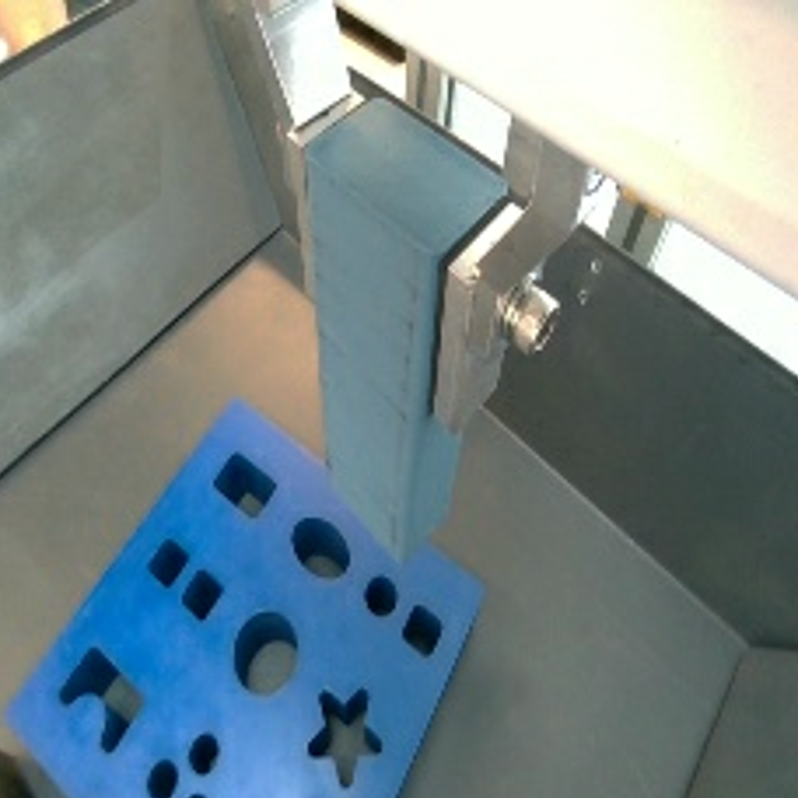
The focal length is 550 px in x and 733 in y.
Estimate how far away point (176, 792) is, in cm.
32.7
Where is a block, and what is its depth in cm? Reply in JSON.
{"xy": [390, 197], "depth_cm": 11.3}
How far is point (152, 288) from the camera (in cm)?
53.2
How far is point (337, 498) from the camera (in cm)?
41.0
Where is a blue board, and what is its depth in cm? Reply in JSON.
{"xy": [173, 715], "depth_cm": 34.5}
